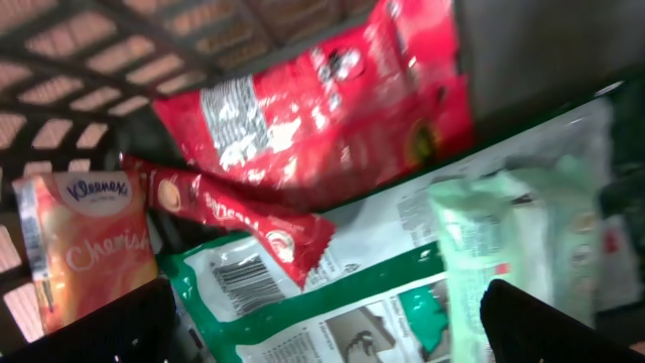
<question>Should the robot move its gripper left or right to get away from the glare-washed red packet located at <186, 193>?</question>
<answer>right</answer>
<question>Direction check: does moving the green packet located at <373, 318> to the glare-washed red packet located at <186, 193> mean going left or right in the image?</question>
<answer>left</answer>
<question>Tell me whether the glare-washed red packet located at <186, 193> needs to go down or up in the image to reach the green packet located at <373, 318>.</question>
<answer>down</answer>
